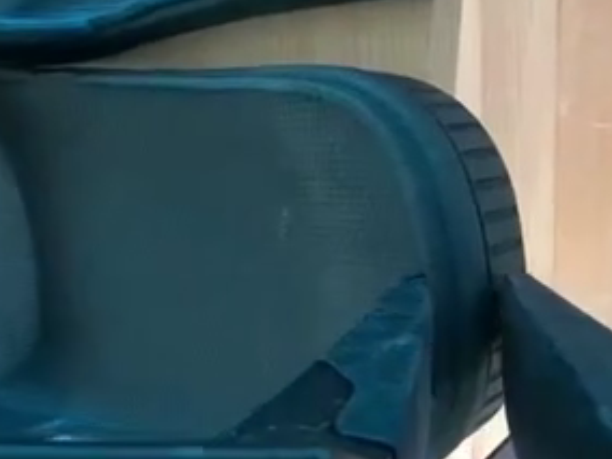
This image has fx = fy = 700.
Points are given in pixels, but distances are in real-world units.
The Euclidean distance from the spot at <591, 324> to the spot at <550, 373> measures 0.010 meters.
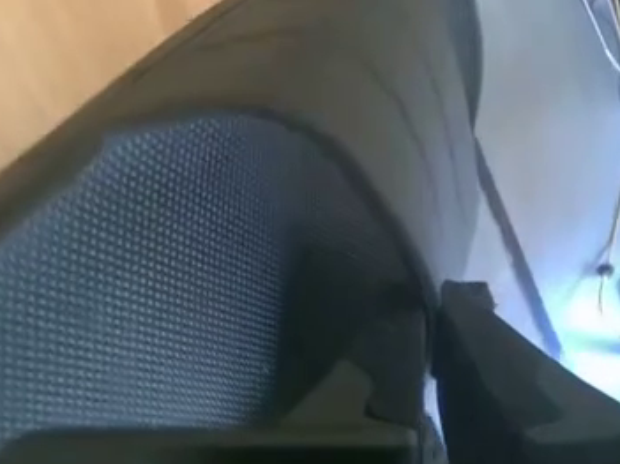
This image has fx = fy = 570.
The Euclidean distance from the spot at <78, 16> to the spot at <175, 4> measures 0.031 meters.
